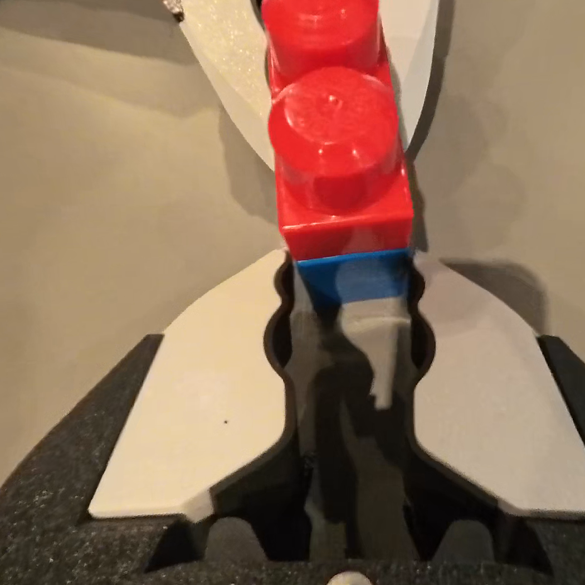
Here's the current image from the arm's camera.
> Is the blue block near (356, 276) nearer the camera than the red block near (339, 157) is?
No
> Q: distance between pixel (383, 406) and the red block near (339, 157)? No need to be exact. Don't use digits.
Three inches
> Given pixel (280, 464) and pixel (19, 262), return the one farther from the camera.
Pixel (19, 262)
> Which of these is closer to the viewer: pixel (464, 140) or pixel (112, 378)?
Pixel (112, 378)
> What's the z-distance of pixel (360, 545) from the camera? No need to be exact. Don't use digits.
Five inches
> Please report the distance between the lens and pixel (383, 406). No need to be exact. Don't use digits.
Six inches
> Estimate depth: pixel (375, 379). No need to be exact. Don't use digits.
Six inches
